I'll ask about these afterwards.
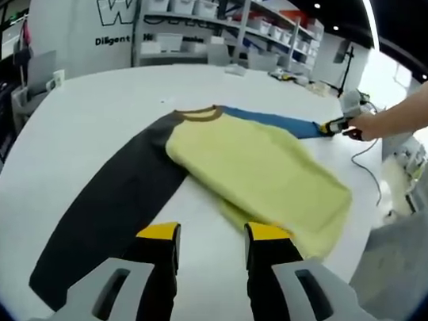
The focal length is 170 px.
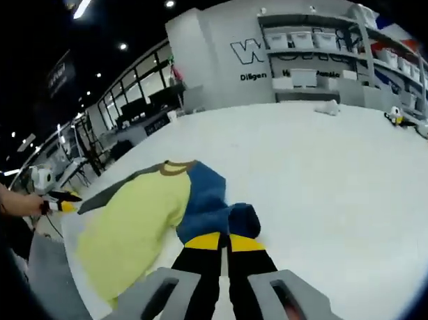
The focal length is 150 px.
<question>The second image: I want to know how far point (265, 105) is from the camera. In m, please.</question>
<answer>0.825 meters</answer>
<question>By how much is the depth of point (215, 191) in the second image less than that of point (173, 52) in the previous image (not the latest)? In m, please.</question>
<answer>1.509 meters</answer>
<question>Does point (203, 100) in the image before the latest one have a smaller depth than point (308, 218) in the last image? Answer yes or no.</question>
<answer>no</answer>
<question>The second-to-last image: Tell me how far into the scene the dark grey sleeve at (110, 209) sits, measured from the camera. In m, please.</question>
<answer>0.185 meters</answer>
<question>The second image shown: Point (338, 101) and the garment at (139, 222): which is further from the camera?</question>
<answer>point (338, 101)</answer>
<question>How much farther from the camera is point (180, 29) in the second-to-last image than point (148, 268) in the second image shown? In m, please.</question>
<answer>1.848 meters</answer>
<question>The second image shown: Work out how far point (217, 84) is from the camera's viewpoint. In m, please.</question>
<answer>2.364 meters</answer>
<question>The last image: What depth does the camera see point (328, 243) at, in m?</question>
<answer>0.137 meters</answer>
